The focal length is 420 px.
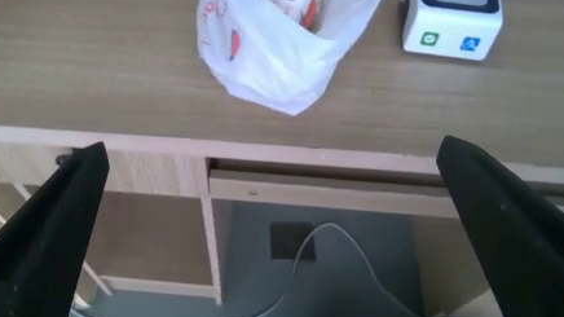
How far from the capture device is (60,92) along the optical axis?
17.51 inches

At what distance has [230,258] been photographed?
1086mm

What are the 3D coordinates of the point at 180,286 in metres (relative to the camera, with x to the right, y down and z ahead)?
(-0.233, 0.296, 0.954)

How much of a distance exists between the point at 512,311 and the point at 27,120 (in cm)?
45.3

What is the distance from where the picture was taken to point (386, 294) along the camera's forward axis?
1.079 m

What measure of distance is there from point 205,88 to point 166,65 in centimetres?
5.9

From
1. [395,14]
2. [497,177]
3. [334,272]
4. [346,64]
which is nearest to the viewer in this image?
[497,177]

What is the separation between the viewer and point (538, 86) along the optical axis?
1.722 feet

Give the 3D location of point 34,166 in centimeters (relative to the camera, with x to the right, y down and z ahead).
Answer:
(-30.2, 1.0, 49.0)

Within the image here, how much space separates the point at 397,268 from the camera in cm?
112.0

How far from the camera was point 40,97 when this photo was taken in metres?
0.438

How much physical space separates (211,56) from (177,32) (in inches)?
4.10

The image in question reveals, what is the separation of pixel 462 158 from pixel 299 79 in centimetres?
26.3

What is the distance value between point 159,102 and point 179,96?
0.073 ft

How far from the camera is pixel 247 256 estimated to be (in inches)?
43.03

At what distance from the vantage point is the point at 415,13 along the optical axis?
502 millimetres

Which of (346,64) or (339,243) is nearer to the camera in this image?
(346,64)

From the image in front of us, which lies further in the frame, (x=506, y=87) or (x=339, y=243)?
(x=339, y=243)

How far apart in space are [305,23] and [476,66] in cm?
21.0

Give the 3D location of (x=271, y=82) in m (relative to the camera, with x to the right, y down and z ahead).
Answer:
(-0.011, -0.068, 0.391)

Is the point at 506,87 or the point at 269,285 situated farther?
the point at 269,285

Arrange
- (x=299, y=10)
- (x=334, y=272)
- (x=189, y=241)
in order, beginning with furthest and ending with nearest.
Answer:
(x=334, y=272), (x=189, y=241), (x=299, y=10)

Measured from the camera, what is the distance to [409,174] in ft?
1.767
